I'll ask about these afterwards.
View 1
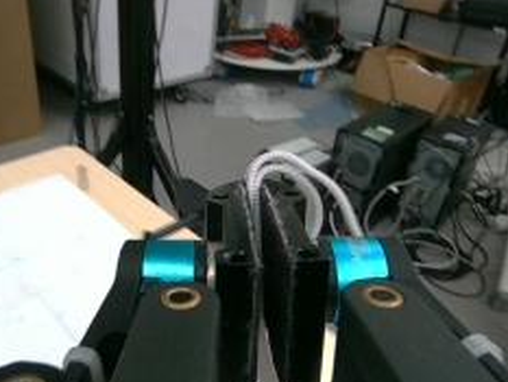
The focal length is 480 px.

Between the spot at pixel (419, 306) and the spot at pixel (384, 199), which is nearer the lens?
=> the spot at pixel (419, 306)
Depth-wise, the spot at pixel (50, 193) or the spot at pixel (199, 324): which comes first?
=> the spot at pixel (199, 324)
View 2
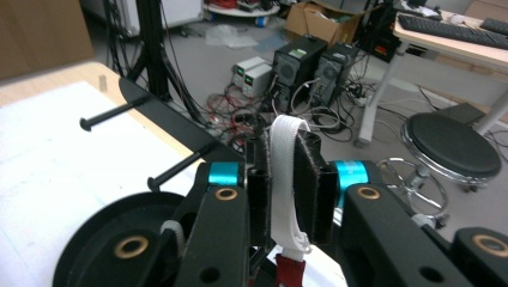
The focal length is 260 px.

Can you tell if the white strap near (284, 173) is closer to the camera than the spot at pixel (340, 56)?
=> yes
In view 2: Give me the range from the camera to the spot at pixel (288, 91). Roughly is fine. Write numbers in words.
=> one hundred fifty-four centimetres
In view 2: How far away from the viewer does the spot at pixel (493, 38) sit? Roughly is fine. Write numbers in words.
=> one hundred seven centimetres
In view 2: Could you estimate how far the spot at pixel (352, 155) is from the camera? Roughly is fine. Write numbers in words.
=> one hundred forty-three centimetres
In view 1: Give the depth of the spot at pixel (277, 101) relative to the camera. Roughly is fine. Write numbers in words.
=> two hundred sixty-six centimetres
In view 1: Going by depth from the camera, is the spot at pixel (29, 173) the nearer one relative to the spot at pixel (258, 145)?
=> yes
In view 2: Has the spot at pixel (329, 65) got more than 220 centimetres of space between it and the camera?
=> no
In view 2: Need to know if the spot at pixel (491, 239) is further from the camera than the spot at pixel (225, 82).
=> no
